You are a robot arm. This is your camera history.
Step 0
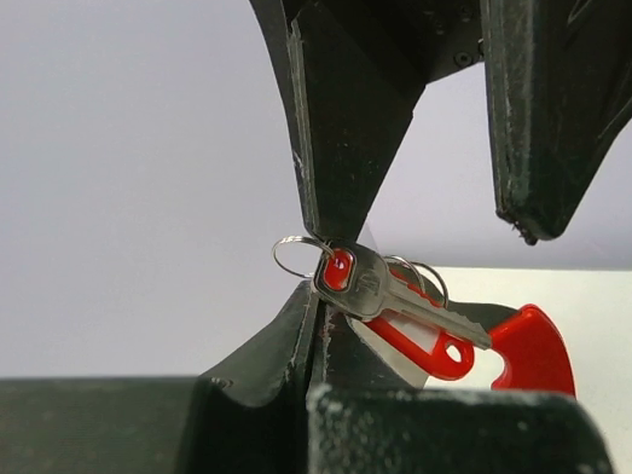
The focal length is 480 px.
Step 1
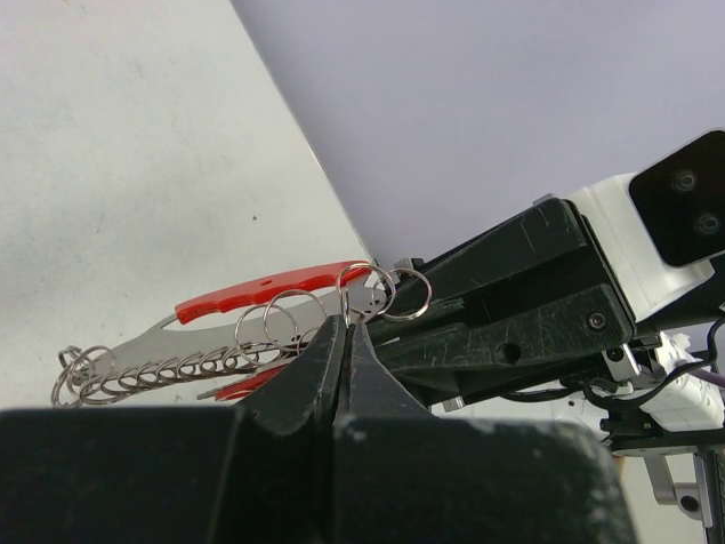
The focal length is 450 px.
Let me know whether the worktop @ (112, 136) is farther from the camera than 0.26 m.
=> Yes
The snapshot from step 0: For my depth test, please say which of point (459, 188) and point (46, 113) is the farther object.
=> Out of point (459, 188) and point (46, 113), the one further from the camera is point (459, 188).
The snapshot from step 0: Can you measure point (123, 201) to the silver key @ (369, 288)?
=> Between point (123, 201) and the silver key @ (369, 288), the distance is 0.669 m.
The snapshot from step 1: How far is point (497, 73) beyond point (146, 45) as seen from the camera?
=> Point (497, 73) is more remote from the camera than point (146, 45) by 0.092 m.
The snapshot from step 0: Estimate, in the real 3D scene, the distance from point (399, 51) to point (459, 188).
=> Point (399, 51) and point (459, 188) sit about 0.739 m from each other.
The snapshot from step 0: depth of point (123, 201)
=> Point (123, 201) sits 0.726 m from the camera.
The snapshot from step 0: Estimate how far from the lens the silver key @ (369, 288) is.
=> Measured from the camera, the silver key @ (369, 288) is 0.134 m away.
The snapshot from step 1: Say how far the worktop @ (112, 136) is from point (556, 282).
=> The straight-line distance between the worktop @ (112, 136) and point (556, 282) is 0.486 m.
